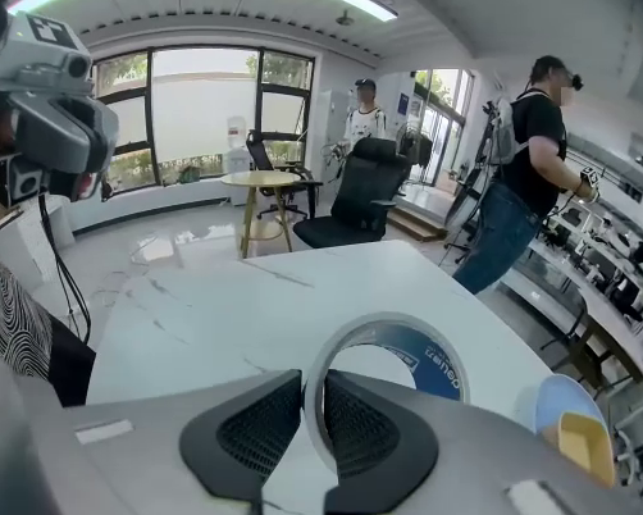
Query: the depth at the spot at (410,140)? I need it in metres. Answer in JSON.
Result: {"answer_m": 3.85}
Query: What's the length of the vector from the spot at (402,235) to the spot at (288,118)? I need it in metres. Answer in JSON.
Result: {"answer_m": 2.90}
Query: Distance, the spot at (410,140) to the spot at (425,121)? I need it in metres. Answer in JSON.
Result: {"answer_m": 0.81}
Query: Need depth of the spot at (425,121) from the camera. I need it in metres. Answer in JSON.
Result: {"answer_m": 3.87}
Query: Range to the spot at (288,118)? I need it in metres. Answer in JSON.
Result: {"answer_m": 3.21}
